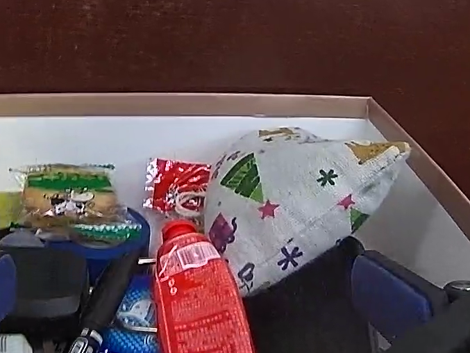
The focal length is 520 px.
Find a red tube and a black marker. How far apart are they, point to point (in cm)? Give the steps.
Red tube: at (207, 313), depth: about 20.0 cm
Black marker: at (96, 322), depth: about 19.4 cm
Offset across the image: about 4.4 cm
Depth offset = 20.0 - 19.4 = 0.6 cm
Distance = sqrt(offset across the image^2 + depth offset^2) = sqrt(4.4^2 + 0.6^2) = 4.4 cm
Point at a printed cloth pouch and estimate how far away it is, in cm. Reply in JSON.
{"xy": [298, 194], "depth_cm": 22.5}
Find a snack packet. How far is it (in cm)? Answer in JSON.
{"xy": [69, 201], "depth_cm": 25.6}
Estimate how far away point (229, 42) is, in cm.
33.8
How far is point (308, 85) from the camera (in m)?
0.349
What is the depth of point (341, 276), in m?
0.213
